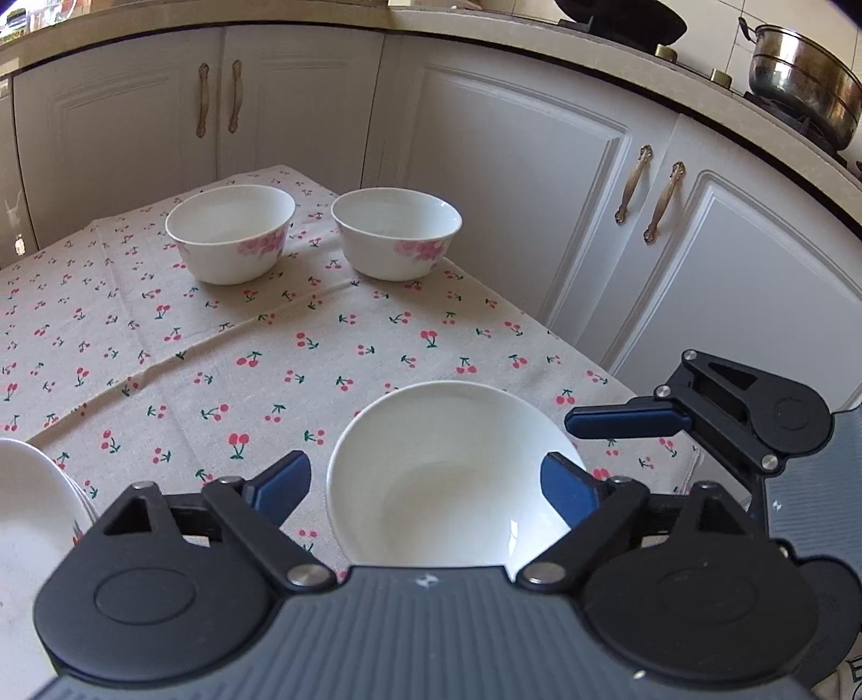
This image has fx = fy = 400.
How wide do my fingers need to spread to hold the small bowl at [411, 222]? Use millimetres. Number only.
88
Can you estimate how far the cherry-print cloth at [139, 370] is from the small bowl at [411, 222]? Use millimetres. Number only.
266
Of the white bowl at [229, 232] and the cherry-print cloth at [139, 370], which has the smaller depth?
cherry-print cloth
Find the depth of the small bowl at [411, 222]. Use millimetres. Number only.
363
